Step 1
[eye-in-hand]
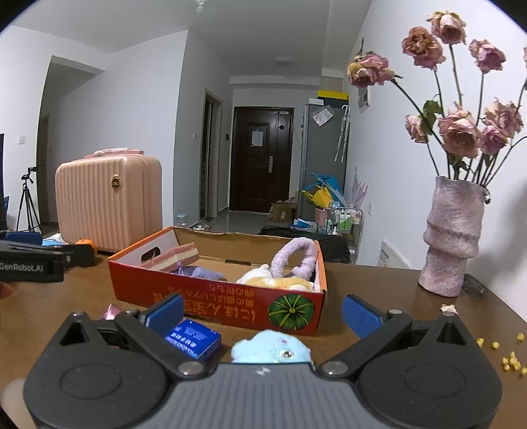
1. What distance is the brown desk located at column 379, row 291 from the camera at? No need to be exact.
Approx. 0.4 m.
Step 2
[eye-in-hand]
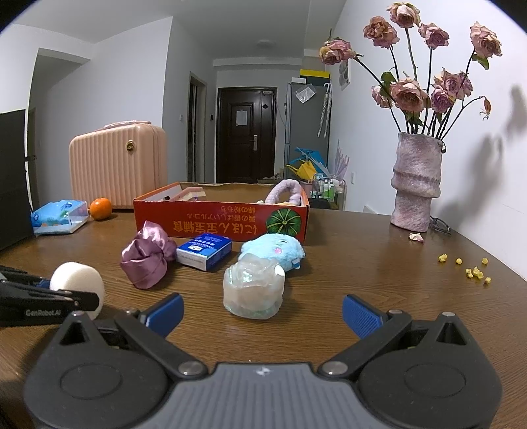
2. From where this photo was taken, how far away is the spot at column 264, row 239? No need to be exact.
Approx. 0.4 m.
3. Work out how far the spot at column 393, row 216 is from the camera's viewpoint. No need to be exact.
Approx. 0.6 m.
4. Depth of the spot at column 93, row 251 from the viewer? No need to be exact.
Approx. 0.4 m.
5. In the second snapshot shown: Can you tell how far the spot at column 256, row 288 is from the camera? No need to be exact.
Approx. 0.2 m.
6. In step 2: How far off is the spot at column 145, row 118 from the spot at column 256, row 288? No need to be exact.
Approx. 3.0 m.
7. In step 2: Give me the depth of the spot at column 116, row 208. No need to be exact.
Approx. 0.6 m.
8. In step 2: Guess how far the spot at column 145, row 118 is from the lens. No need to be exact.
Approx. 2.5 m.
